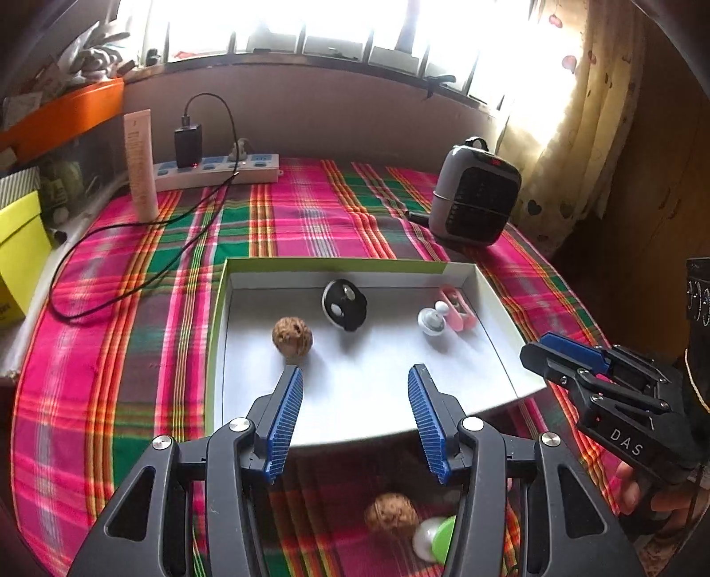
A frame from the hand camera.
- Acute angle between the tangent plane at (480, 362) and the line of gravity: 89°
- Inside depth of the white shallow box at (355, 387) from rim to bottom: 30 mm
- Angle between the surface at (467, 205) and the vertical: 6°
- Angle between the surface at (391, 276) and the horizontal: 85°
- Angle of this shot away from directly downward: 47°
